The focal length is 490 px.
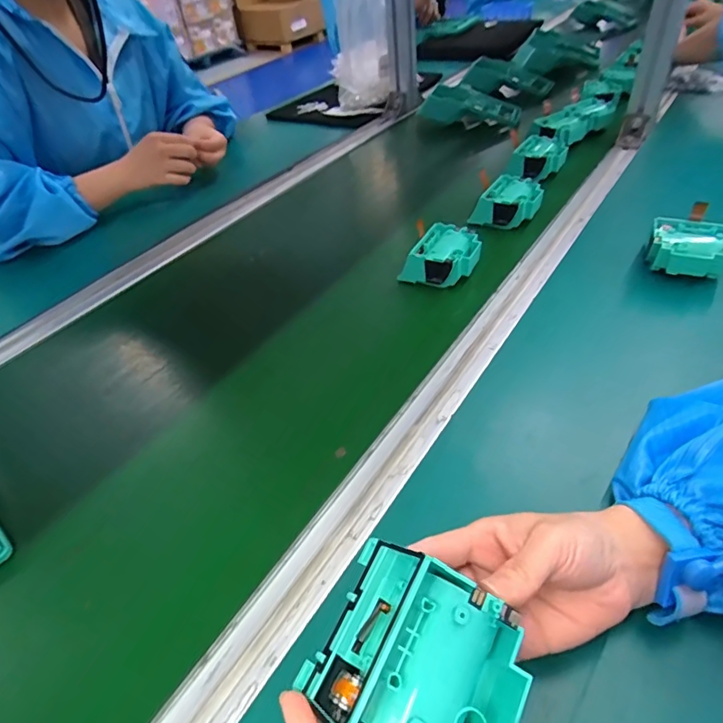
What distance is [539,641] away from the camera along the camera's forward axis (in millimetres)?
248

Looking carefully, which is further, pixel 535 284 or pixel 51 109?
pixel 51 109

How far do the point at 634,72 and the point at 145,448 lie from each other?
1127 mm

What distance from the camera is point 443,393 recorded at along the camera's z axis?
420mm

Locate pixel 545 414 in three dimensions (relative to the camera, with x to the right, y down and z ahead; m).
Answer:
(0.426, 0.121, 1.117)

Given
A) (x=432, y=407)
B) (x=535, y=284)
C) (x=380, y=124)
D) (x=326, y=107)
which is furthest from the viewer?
(x=326, y=107)

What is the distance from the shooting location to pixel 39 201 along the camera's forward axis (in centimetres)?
66.8

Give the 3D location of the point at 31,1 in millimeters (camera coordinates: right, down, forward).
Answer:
(-468, -511, 691)

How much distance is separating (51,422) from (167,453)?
0.17m

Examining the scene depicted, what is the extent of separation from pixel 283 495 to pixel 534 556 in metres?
0.67

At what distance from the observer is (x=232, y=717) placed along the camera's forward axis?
0.895 ft

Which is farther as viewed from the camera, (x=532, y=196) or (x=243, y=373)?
(x=243, y=373)

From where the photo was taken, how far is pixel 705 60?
2.858 ft

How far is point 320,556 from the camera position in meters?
0.33

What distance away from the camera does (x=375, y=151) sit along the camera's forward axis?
38.47 inches

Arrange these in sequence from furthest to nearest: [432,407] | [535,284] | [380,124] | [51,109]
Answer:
[380,124] > [51,109] > [535,284] > [432,407]

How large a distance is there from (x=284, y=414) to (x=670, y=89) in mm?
947

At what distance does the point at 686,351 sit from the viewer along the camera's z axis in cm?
98.2

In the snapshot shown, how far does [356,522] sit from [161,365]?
0.56 meters

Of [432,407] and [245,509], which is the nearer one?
[432,407]

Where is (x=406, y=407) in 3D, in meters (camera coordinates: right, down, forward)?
(0.039, 0.040, 0.422)

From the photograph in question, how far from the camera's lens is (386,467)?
37.5 cm

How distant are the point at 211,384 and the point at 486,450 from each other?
0.61 meters
